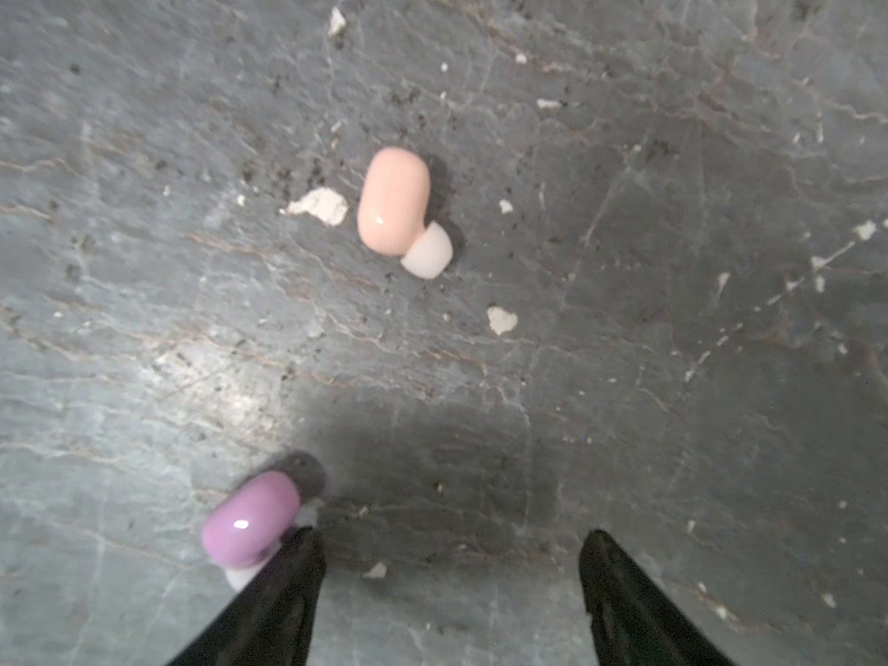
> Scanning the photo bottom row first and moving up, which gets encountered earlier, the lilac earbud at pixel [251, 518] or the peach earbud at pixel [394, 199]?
The lilac earbud.
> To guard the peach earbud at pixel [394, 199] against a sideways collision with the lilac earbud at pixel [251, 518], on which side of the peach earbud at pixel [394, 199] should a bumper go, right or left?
Left.
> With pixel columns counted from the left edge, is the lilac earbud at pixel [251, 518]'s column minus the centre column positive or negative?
Negative.
